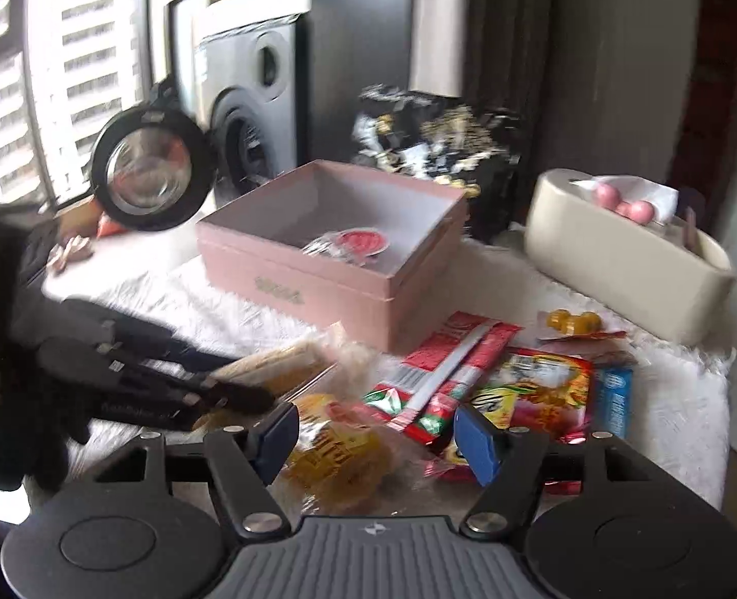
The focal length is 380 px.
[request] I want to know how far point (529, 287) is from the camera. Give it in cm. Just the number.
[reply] 36.2
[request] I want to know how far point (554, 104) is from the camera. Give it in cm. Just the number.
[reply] 65.4
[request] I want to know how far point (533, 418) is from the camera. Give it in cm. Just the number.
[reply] 20.2
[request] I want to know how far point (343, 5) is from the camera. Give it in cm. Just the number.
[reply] 57.9
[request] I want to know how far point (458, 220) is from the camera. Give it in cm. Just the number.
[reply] 37.1
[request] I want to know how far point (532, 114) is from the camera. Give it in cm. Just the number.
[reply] 65.7
